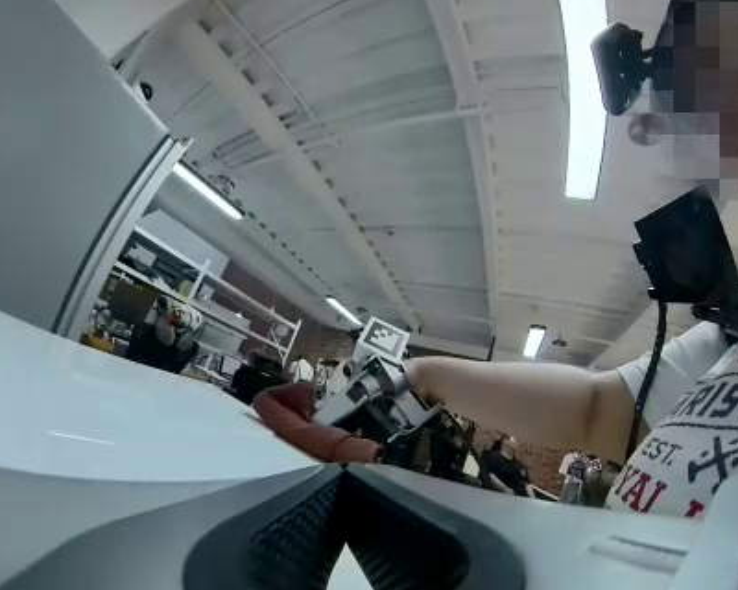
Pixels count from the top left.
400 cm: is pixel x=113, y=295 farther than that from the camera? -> no
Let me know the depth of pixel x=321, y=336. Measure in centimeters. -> 423.6 cm
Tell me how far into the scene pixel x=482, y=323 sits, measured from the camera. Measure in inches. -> 167.0 in
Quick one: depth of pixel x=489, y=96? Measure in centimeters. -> 151.7 cm
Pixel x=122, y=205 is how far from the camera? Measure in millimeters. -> 466 mm
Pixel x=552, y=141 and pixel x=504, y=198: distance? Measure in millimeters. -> 647 mm
